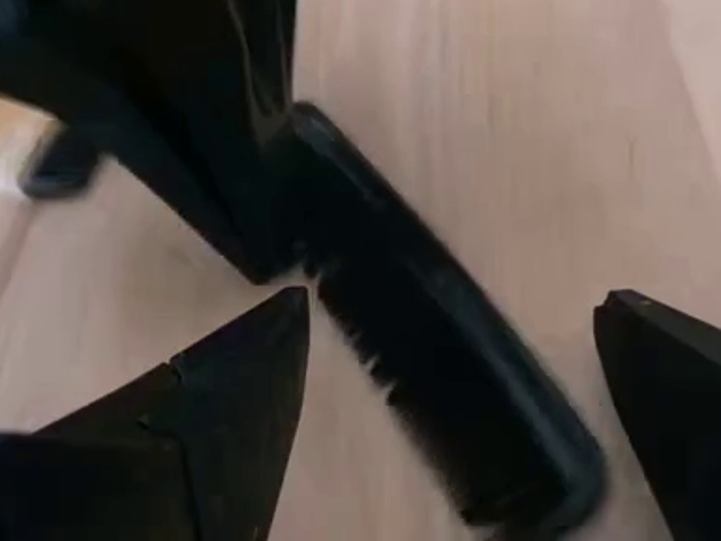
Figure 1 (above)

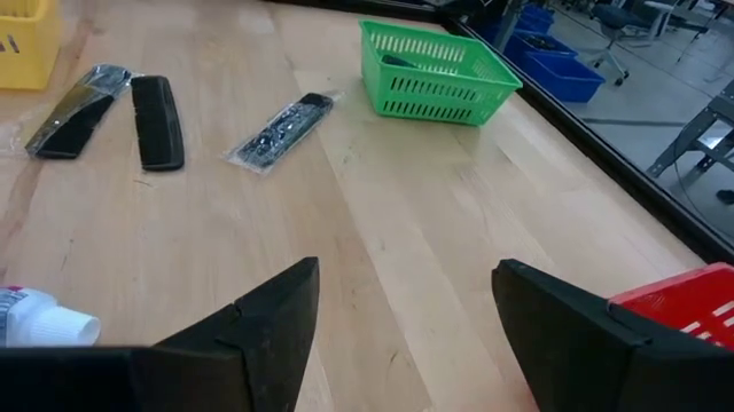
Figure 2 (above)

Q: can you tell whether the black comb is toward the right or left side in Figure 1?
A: Right.
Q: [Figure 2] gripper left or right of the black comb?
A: Right.
